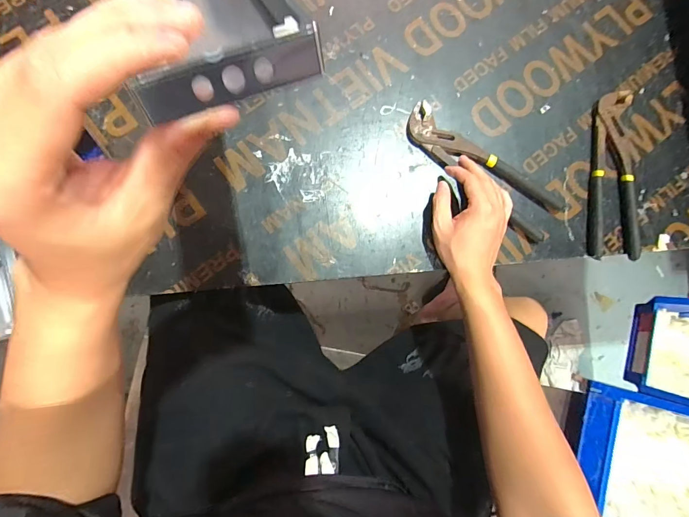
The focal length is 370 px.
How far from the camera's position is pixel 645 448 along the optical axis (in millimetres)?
560

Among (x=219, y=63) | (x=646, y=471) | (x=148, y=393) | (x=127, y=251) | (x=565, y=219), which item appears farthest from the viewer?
(x=646, y=471)

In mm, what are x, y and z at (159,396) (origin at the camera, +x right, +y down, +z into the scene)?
(-225, 168, 452)

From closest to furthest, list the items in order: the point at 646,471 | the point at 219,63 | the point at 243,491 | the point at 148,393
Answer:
1. the point at 219,63
2. the point at 243,491
3. the point at 148,393
4. the point at 646,471

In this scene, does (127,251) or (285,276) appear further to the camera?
(285,276)

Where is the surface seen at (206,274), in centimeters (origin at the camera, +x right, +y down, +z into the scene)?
(-17.5, 2.0, 47.2)

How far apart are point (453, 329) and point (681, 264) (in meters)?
1.135

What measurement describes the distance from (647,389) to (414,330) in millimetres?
348

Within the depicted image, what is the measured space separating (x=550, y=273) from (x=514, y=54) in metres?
0.884

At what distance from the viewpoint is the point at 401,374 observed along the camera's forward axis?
542 mm

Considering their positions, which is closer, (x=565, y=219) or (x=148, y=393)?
(x=148, y=393)

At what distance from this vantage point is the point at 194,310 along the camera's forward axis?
1.561ft

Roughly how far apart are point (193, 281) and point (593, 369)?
1.235 meters

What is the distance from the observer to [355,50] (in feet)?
1.717

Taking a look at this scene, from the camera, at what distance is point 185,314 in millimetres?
475

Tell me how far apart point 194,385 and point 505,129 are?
1.727 ft

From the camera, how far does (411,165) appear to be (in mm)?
503

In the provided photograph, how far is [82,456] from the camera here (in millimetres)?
265

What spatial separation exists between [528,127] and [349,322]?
815 mm

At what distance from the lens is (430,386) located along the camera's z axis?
508 millimetres

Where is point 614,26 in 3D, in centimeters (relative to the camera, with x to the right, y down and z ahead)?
(40.0, -34.4, 55.1)

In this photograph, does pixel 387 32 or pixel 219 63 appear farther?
pixel 387 32

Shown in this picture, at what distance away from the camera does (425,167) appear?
19.84 inches
